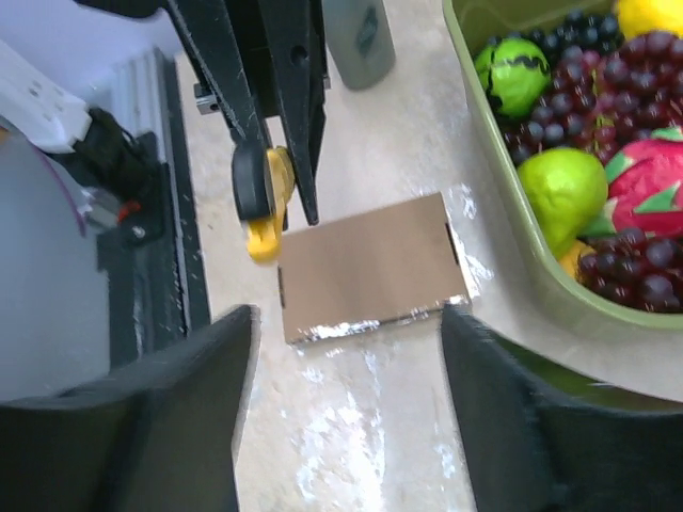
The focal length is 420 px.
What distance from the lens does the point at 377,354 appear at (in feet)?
1.498

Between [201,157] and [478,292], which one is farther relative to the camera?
[201,157]

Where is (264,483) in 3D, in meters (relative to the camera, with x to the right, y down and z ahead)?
(-0.092, 0.236, 0.445)

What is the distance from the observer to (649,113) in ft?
1.235

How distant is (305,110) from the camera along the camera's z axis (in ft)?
0.659

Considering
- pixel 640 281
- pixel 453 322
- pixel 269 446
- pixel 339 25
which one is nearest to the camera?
pixel 453 322

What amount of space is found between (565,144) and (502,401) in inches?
15.27

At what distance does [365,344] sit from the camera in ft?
1.522

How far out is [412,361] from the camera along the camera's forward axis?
443 mm

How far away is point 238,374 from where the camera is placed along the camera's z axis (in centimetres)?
12.9

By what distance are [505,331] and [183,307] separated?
1.311 feet

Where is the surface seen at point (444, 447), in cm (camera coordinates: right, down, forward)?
(9.2, 18.0, 40.6)

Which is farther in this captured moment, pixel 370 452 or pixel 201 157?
pixel 201 157

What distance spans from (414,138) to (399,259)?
181 mm

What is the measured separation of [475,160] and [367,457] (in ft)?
1.161

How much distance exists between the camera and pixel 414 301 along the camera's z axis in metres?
0.429

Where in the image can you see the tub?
(512,213)

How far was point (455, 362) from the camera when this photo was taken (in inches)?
5.04
